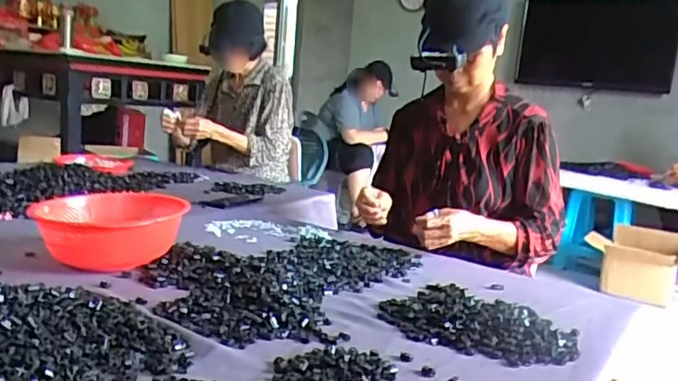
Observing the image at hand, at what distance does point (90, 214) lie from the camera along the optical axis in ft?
3.43

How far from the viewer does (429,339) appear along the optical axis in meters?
0.78

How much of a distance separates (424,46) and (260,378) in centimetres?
76.7

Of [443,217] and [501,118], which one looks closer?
[443,217]

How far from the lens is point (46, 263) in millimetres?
929

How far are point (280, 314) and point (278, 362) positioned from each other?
0.12 meters

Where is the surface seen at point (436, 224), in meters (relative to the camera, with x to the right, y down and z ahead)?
(0.186, 0.064, 1.147)

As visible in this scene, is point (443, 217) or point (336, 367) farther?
point (443, 217)

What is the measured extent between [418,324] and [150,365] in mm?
347

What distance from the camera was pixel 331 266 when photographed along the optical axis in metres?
1.05

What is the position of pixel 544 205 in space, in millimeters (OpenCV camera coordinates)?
(436, 32, 1282)

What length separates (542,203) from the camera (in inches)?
51.06

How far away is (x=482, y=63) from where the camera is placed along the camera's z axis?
1238mm

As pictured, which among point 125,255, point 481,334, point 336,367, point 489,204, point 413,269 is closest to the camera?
point 336,367

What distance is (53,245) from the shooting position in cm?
89.1

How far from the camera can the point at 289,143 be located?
2.17 m

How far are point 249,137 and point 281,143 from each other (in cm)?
14.7

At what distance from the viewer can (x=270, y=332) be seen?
2.468ft

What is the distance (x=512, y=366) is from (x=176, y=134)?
149.3cm

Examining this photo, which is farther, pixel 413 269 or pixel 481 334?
pixel 413 269

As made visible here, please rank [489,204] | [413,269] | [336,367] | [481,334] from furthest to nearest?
[489,204]
[413,269]
[481,334]
[336,367]

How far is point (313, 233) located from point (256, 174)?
81.8 cm

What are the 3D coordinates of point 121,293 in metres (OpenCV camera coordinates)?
(-0.301, 0.142, 0.837)
